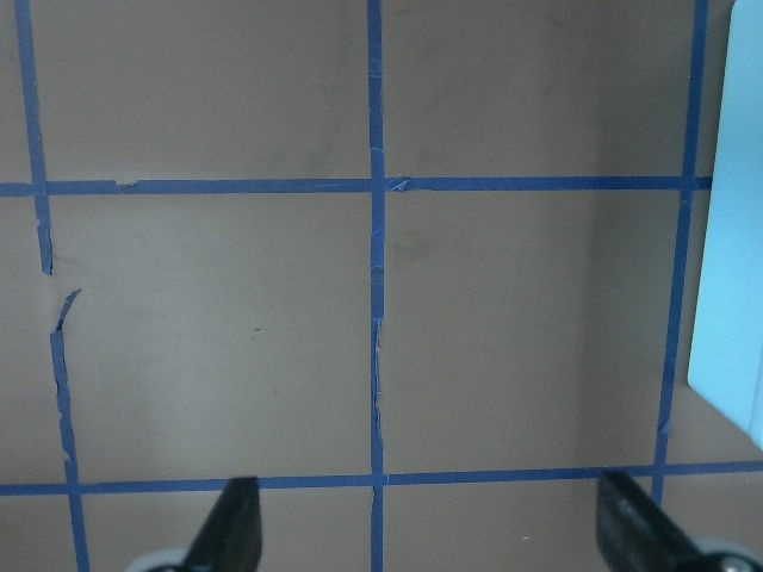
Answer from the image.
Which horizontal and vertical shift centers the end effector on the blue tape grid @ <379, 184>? Adjust 0.016 metres left and 0.105 metres up.
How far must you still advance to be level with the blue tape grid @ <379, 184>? 0.265 metres forward.
